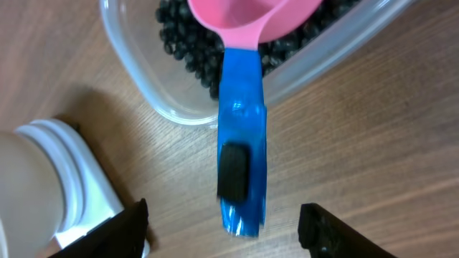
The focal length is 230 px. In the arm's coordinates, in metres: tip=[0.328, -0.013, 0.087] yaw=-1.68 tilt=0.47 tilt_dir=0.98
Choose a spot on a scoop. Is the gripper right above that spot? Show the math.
Scoop: at (254, 29)
Going straight down, the gripper lands at: (226, 213)
Error right in the image ≈ 0.001 m
Error up in the image ≈ 0.075 m
Image right, in the arm's axes = (cos(yaw), sin(yaw)) = (cos(-1.68), sin(-1.68)) = (-0.109, -0.994)
Image up, in the arm's axes = (-sin(yaw), cos(yaw)) = (0.994, -0.109)
Move = error right · image right + error up · image up = 0.001 · (-0.109, -0.994) + 0.075 · (0.994, -0.109) = (0.074, -0.009) m
New position = tip + move = (0.328, -0.013) + (0.074, -0.009) = (0.402, -0.022) m
Distance to move = √(0.074² + (-0.009)²) = 0.075 m
Lined up (within 0.02 m)? 0.075 ≥ 0.02, so no
